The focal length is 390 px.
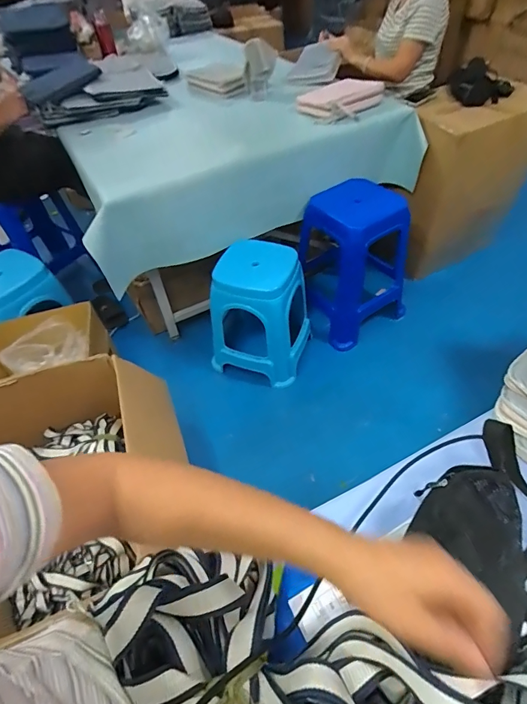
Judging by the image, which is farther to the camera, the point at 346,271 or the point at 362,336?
the point at 362,336

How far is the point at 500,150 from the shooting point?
4.951ft

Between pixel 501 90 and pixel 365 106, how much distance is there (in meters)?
0.63

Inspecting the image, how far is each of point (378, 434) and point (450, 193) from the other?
3.340 feet

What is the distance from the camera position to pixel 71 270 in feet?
7.04

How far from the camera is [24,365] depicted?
45.67 inches

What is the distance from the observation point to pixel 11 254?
1478 millimetres

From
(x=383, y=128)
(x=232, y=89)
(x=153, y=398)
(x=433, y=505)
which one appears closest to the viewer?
(x=433, y=505)

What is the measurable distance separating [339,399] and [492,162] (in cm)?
110.0

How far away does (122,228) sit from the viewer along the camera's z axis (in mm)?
1178

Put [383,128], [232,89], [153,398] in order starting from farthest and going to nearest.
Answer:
[232,89]
[383,128]
[153,398]

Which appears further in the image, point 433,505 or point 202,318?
point 202,318

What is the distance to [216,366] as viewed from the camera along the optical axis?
1.65 m

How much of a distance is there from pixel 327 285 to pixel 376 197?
1.202ft

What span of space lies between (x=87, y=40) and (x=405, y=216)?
1.69 m

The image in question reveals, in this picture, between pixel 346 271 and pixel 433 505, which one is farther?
pixel 346 271

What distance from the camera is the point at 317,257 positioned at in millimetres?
1869

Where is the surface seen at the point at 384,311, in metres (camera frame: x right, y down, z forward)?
(0.548, -0.183, 1.765)

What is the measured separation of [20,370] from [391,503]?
1107 mm

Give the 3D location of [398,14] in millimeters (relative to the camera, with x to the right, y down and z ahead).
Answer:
(534, -1331, 1543)

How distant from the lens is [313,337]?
172.5 centimetres

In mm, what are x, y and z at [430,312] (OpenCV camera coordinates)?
(742, -174, 1737)

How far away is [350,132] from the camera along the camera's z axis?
1361 mm
